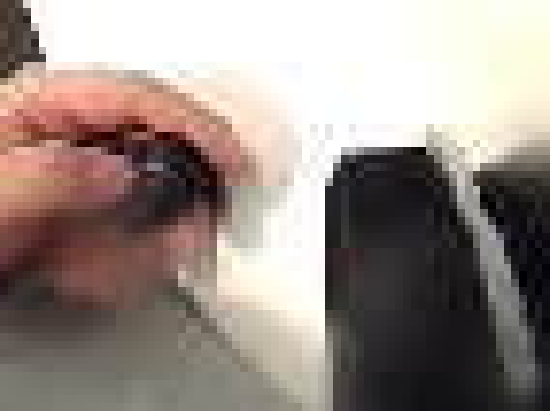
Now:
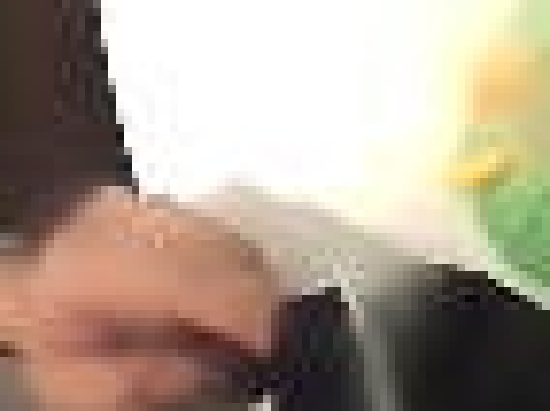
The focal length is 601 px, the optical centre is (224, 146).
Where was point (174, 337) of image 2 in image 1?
[55, 116]
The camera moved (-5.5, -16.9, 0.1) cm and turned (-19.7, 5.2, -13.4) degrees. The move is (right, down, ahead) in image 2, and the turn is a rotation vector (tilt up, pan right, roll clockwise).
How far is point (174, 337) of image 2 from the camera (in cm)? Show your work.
In image 1: (55, 116)
Lens distortion: too large to triangulate
Estimated depth: about 20.1 cm
